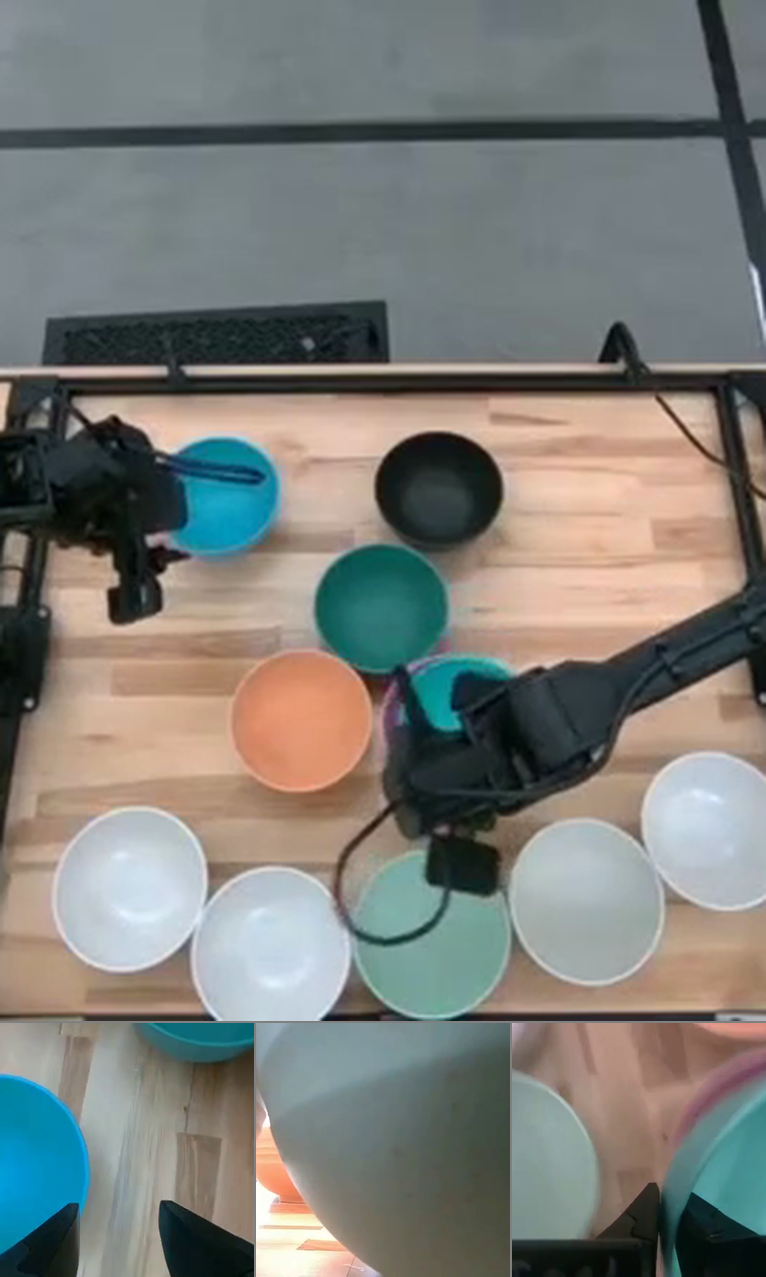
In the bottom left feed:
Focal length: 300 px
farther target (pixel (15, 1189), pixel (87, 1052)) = Pixel (87, 1052)
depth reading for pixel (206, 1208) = 0.267 m
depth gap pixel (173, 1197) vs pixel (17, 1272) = 0.214 m
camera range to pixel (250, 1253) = 0.069 m
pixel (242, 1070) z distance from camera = 0.296 m
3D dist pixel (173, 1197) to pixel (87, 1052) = 0.164 m
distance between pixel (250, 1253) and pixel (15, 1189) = 0.230 m
